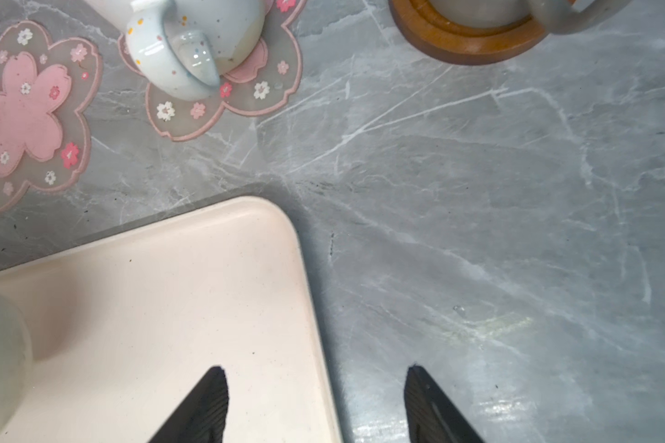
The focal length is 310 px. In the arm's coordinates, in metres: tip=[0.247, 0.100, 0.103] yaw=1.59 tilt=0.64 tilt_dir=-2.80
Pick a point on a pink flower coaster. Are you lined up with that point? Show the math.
Pink flower coaster: at (19, 124)
Where the gripper would land if lowered straight down: (348, 318)
Offset right in the image ≈ -0.271 m
Offset up in the image ≈ 0.137 m
Image right, in the arm's axes = (cos(yaw), sin(yaw)) = (cos(1.59), sin(1.59)) = (-0.019, 1.000)
Image up, in the arm's axes = (-sin(yaw), cos(yaw)) = (-1.000, -0.019)
Move = offset right × image right + offset up × image up = -0.271 × (-0.019, 1.000) + 0.137 × (-1.000, -0.019) = (-0.132, -0.274) m
New position = tip + move = (0.247, 0.100) + (-0.132, -0.274) = (0.115, -0.174) m
Length of the move = √((-0.132)² + (-0.274)²) = 0.304 m
Lined up (within 0.02 m)? 0.304 ≥ 0.02, so no
